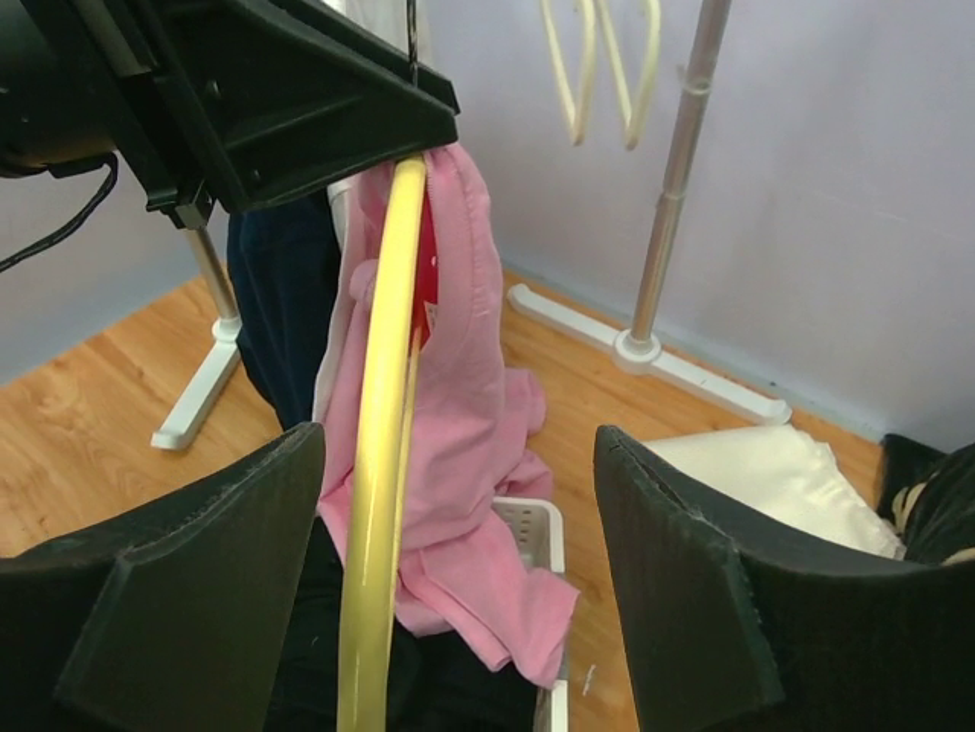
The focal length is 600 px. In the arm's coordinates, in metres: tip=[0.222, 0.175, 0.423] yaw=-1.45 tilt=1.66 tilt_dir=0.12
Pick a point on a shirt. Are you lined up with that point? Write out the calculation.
Shirt: at (465, 443)
Going straight down, the gripper lands: below the picture
Gap right in the picture ≈ -0.001 m
Gap up in the picture ≈ 0.138 m
Picture right, in the arm's axes = (cos(yaw), sin(yaw)) = (cos(-1.45), sin(-1.45)) = (0.121, -0.993)
Picture up, in the arm's axes = (-sin(yaw), cos(yaw)) = (0.993, 0.121)
Move = gap right · picture right + gap up · picture up = -0.001 · (0.121, -0.993) + 0.138 · (0.993, 0.121) = (0.137, 0.018) m
New position = tip + move = (0.222, 0.175) + (0.137, 0.018) = (0.359, 0.193) m
Length of the move = √(0.137² + 0.018²) = 0.138 m
Lined up (within 0.02 m)? 0.138 ≥ 0.02, so no
